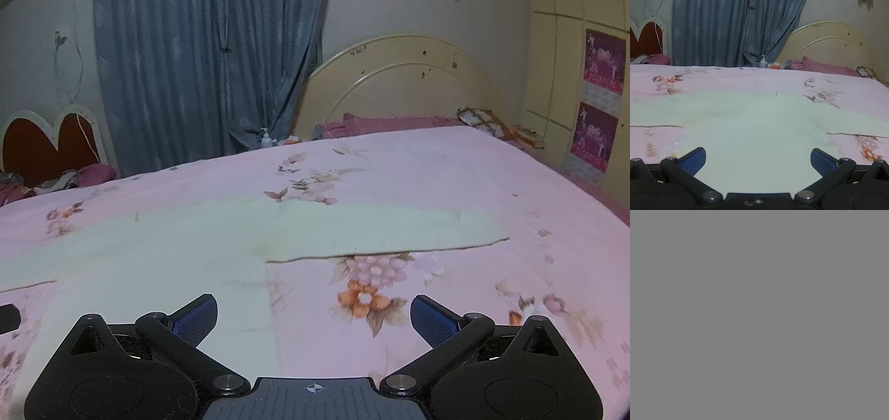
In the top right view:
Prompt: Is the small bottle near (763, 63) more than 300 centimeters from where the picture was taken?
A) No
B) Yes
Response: A

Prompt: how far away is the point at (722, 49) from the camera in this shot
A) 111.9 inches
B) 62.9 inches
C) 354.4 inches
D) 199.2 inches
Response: B

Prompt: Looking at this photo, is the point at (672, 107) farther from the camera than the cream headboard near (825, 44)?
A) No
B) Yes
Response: A

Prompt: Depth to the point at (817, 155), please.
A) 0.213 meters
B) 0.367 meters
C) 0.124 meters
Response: C

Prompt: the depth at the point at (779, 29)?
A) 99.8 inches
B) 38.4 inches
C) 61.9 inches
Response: C

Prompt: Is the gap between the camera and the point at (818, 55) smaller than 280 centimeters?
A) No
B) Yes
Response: B

